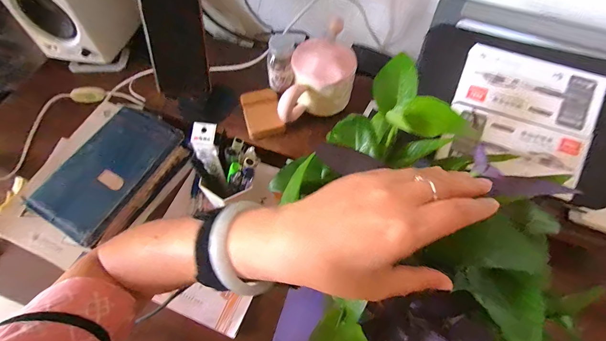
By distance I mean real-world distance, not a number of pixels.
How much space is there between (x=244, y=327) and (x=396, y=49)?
53.7cm

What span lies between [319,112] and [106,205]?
13.40 inches

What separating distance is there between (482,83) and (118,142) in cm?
51.9

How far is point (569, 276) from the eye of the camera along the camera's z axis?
502 millimetres

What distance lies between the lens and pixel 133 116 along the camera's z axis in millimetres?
503

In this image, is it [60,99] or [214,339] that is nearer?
[214,339]

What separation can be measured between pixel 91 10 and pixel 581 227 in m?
0.837

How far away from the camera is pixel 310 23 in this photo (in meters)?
0.552

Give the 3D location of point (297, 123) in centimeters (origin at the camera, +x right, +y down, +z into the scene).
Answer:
(-0.9, -7.6, 48.4)

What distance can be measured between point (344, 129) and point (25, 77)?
72.9cm

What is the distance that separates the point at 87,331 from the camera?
229mm

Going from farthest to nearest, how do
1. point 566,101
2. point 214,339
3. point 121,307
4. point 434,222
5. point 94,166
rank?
point 94,166 → point 214,339 → point 566,101 → point 121,307 → point 434,222

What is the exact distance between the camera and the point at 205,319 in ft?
1.368

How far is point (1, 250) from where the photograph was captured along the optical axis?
0.460 meters

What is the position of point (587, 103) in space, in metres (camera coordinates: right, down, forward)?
(0.319, -0.075, 0.336)

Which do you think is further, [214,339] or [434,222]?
[214,339]

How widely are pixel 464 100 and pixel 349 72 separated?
159 mm

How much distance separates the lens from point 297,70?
43.3 cm

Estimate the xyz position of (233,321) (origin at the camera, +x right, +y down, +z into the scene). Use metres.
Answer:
(-0.096, 0.210, 0.414)

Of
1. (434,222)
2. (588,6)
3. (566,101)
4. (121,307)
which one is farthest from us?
(588,6)

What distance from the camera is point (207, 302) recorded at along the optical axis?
42.9 cm

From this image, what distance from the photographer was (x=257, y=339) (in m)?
0.409

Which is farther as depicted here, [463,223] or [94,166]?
[94,166]
